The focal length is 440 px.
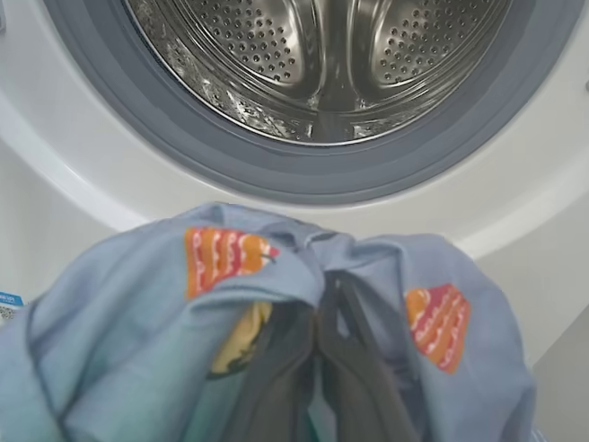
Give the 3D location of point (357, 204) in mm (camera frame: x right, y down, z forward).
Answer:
(49, -13, 338)

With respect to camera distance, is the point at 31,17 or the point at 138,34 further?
the point at 138,34

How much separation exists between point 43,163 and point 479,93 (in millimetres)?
309

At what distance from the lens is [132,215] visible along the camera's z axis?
1.181 feet

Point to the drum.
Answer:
(330,23)

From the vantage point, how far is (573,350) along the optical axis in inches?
25.42

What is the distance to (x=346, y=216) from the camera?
0.344m

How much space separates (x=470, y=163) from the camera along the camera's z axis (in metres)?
0.304

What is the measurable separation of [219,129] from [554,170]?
0.250 metres

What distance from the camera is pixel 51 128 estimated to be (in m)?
0.321

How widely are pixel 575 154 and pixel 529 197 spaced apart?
42 millimetres

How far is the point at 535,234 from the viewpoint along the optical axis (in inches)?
12.30

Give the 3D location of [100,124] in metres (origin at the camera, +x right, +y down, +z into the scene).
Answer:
(-0.137, -0.069, 0.317)

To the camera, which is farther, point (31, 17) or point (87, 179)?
point (87, 179)

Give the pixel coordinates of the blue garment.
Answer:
[132,337]

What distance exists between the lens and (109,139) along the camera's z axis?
324mm

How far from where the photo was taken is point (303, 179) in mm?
328

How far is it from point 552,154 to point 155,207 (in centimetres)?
29.6
